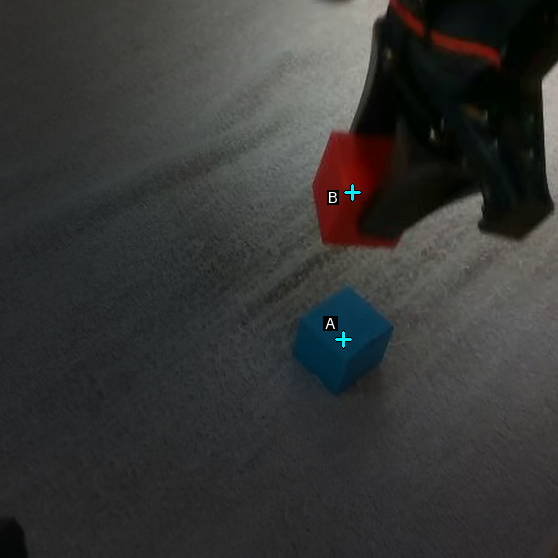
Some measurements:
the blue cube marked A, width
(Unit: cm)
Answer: 5.8 cm
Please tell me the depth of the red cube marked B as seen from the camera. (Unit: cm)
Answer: 35.7 cm
